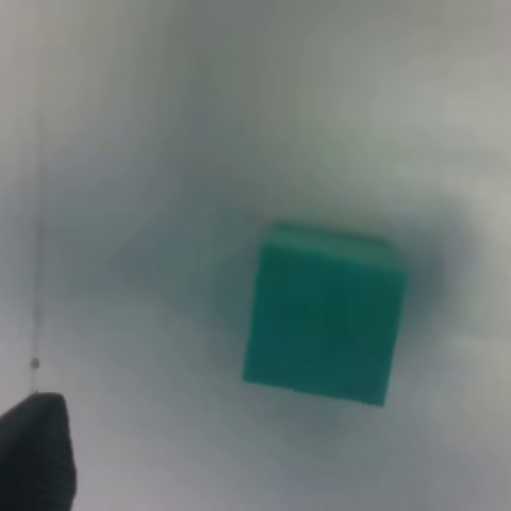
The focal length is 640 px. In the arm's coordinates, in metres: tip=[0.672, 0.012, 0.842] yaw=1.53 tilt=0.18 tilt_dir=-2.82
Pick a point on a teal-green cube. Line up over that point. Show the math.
Teal-green cube: pixel (323, 315)
Where the gripper would land: (324, 313)
Gap right in the picture ≈ -0.001 m
Gap up in the picture ≈ 0.000 m
Picture right, in the arm's axes = (cos(yaw), sin(yaw)) = (cos(1.53), sin(1.53)) = (0.041, 0.999)
Picture up, in the arm's axes = (-sin(yaw), cos(yaw)) = (-0.999, 0.041)
Move = gap right * picture right + gap up * picture up = -0.001 * (0.041, 0.999) + 0.000 * (-0.999, 0.041) = (0.000, -0.001) m
Goal = tip + move = (0.672, 0.012) + (0.000, -0.001) = (0.672, 0.011) m
Distance to move = sqrt(0.000^2 + (-0.001)^2) = 0.001 m
Already lined up (within 0.02 m)? 0.001 < 0.02, so yes
